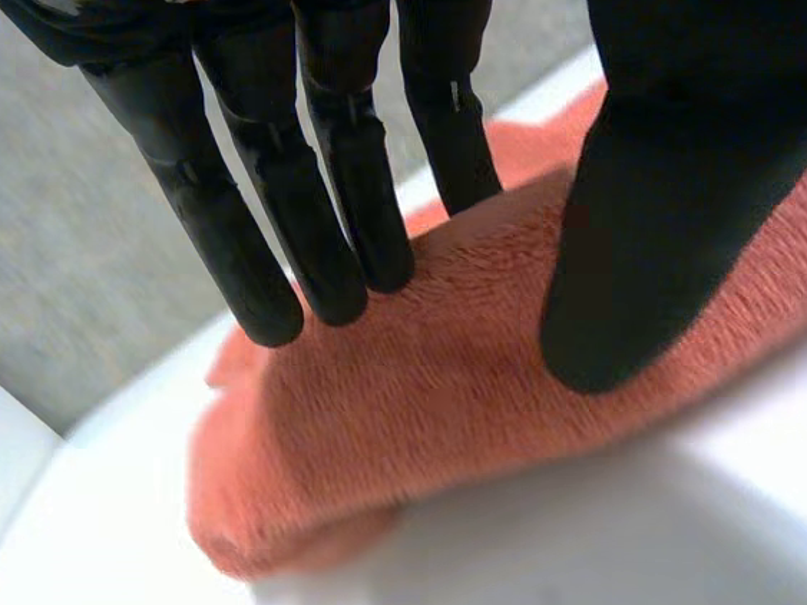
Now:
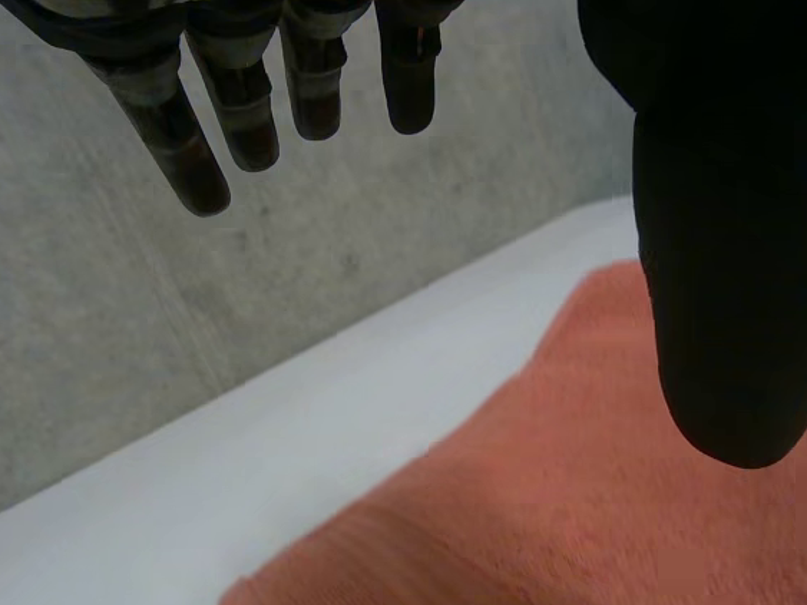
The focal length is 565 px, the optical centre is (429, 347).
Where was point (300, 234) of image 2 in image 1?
out of view
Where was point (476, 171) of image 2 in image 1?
out of view
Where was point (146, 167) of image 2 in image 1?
out of view
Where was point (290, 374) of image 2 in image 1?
[529, 104]
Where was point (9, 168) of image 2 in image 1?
out of view
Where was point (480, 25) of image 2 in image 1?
out of view
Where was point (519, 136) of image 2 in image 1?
out of view
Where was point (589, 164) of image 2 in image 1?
out of view
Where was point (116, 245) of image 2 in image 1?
out of view
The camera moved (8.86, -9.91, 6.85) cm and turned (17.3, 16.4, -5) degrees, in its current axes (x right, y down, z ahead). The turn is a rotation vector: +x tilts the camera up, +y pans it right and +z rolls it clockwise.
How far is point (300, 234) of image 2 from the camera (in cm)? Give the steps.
Match in image 1: out of view, so can't triangulate
Depth ~ 67.3 cm
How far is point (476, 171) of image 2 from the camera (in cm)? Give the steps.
Match in image 1: out of view, so can't triangulate
Depth ~ 81.7 cm
